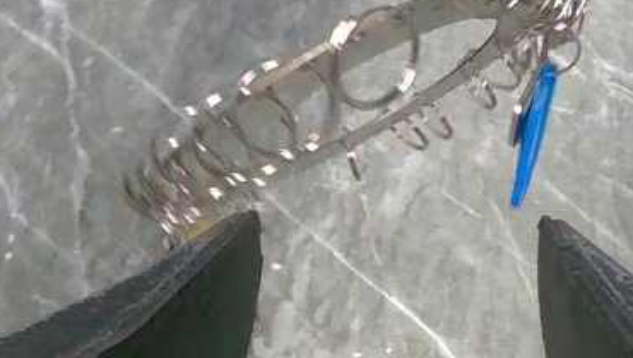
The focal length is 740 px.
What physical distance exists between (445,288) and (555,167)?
0.115 m

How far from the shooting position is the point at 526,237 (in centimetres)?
44.8

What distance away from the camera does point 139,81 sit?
0.487m

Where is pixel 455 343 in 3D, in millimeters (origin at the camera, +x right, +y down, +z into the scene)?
(80, 93, 417)

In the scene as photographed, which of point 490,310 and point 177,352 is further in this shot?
point 490,310

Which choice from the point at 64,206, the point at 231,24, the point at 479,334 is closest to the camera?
the point at 479,334

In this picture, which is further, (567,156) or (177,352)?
(567,156)

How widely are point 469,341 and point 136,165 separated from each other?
8.75 inches

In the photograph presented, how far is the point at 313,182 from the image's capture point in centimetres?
45.9

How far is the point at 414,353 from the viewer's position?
1.362ft

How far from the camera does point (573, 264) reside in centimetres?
10.9

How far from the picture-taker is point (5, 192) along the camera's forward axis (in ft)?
1.480

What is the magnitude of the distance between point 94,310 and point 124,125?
386 millimetres

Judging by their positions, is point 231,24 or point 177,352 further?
point 231,24

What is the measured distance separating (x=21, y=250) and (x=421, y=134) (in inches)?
9.33

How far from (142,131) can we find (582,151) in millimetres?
282

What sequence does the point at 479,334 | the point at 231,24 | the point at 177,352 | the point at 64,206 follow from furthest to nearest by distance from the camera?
1. the point at 231,24
2. the point at 64,206
3. the point at 479,334
4. the point at 177,352

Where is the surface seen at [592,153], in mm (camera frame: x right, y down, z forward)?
(186, -17, 476)

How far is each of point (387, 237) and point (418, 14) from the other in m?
0.300

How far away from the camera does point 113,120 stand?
474 mm

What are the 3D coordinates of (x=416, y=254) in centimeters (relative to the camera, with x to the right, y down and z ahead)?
(6.1, 4.5, 44.0)

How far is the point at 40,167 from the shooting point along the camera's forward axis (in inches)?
18.03

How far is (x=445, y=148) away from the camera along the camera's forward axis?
474mm
